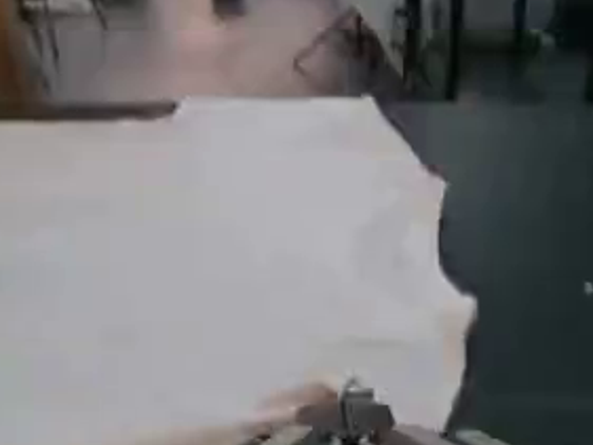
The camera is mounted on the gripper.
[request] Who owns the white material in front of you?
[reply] I can't tell who owns it from this photo.
[request] How far back from the lens is the spot at pixel 102,157 in centimetres? Answer in a sentence.
[reply] I'd estimate 62.9 centimeters.
[request] I want to know how far the cloth at 11,273 is from the camera. I need it in centimetres. Answer in a sentence.
[reply] It's roughly 46.1 centimeters from the lens.
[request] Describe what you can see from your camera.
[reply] A large piece of white material that looks like fabric is spread over a dark surface, filling much of the view. Part of my gripper shows at the bottom edge. In the blurry background there is a floor with what look like furniture legs.
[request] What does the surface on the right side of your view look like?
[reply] It is a dark, greyish surface that looks flat and mostly bare.
